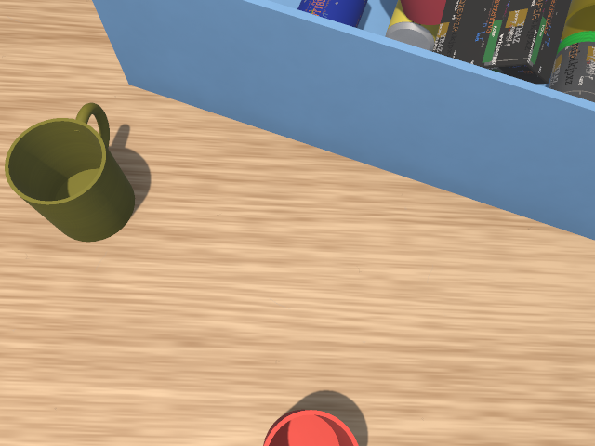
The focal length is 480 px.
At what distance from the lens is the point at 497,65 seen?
377mm

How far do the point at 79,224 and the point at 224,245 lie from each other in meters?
0.129

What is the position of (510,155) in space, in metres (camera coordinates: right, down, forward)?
(0.182, -0.057, 0.413)

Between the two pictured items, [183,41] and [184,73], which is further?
[184,73]

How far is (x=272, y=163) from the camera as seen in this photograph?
501 millimetres

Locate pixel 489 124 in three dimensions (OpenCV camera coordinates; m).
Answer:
(0.153, -0.079, 0.386)

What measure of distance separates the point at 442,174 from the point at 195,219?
0.245 meters

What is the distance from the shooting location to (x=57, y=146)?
0.432 meters

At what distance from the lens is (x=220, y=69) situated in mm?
443

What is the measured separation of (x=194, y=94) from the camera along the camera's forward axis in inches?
19.57

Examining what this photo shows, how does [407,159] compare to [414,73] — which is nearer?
[414,73]

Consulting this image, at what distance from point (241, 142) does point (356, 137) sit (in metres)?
0.122

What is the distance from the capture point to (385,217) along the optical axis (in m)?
0.485

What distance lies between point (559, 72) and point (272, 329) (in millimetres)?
396

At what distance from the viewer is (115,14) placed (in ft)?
1.387

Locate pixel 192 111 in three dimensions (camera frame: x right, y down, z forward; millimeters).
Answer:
(-112, -119, 517)

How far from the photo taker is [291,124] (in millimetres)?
486

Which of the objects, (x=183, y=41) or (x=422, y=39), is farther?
(x=422, y=39)

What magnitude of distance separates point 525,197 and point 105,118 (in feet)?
1.330

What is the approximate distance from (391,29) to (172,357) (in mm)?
393

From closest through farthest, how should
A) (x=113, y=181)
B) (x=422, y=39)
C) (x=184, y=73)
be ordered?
(x=113, y=181) < (x=184, y=73) < (x=422, y=39)

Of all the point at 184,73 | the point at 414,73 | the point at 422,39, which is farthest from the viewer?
the point at 422,39

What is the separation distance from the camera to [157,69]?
47.9cm
